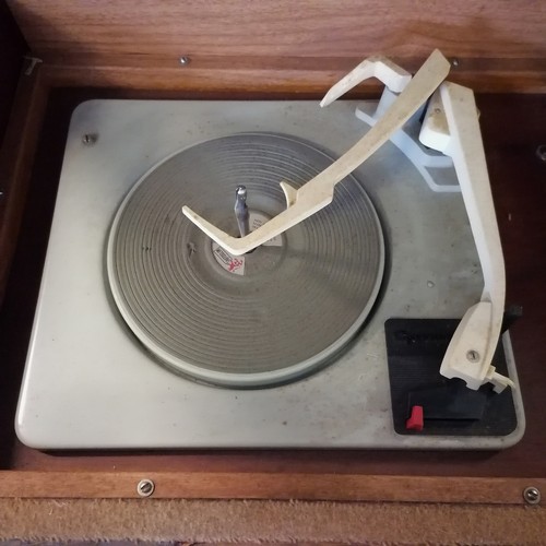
Could you estimate how far the record player is from the camera?
Answer: 79.6 cm
Tell me how far into the scene the turntable platter sits, measured from the camera.
Answer: 79.4 cm
Give me the depth of the spot at (x=423, y=367).
Answer: 76.8 cm
Distance of the spot at (x=312, y=412) relative to the turntable platter at (x=256, y=286)?
Answer: 10.9 cm
